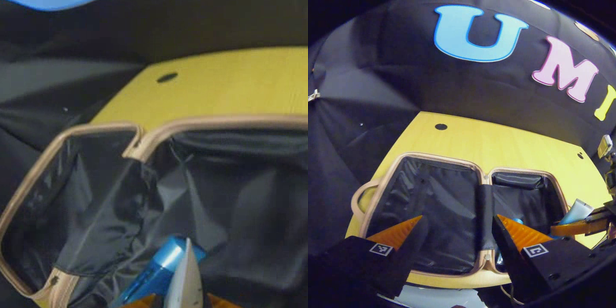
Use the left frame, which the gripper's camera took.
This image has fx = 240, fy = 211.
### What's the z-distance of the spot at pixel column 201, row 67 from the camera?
57.2 centimeters

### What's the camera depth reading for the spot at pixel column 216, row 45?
59.2 centimeters

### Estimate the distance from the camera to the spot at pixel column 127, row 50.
57.7 centimeters

